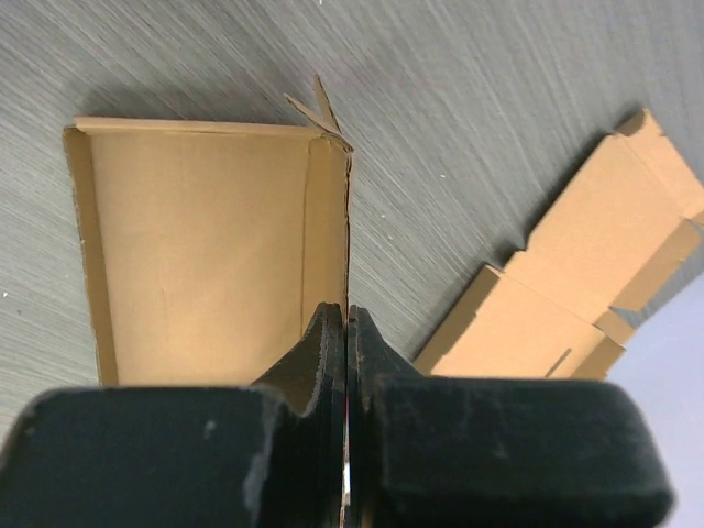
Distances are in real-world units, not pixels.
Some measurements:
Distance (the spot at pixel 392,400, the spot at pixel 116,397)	0.9 in
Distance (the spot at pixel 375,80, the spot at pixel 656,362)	22.5 in
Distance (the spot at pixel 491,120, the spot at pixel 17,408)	16.2 in
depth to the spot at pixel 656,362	23.4 in
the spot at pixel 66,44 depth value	8.6 in
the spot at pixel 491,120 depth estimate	13.2 in
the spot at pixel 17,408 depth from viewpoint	12.1 in
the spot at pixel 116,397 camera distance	1.3 in
